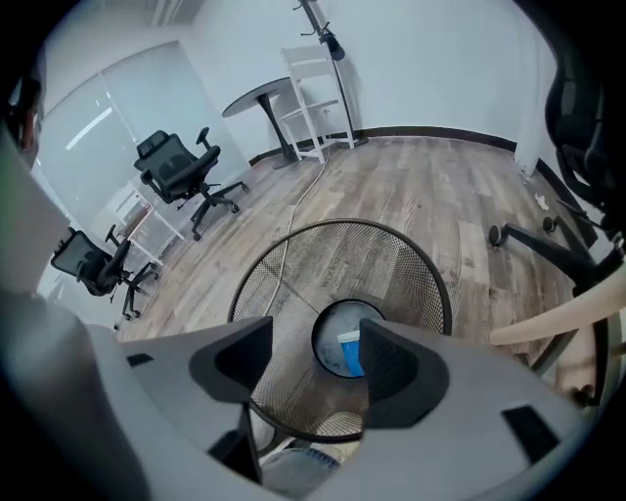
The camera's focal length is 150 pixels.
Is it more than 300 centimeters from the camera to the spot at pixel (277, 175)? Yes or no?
No

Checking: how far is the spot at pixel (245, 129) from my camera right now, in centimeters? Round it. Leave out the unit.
180

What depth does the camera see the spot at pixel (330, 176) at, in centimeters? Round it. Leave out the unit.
91

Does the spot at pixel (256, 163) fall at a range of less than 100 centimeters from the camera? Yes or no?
No

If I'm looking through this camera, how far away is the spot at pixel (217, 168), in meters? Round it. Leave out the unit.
1.76

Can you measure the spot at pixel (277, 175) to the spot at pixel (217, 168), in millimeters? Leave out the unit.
1203

